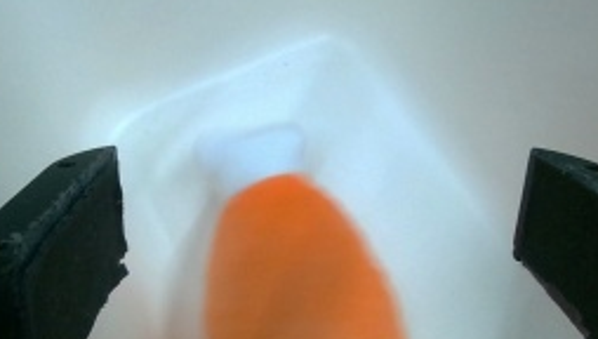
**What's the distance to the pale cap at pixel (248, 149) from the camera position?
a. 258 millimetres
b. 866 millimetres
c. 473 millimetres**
a

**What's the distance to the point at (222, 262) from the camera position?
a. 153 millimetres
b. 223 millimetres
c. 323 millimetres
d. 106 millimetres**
b

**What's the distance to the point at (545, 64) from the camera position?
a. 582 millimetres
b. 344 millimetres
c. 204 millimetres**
c

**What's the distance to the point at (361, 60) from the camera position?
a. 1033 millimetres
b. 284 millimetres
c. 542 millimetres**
b

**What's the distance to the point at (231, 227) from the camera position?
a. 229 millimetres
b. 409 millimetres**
a

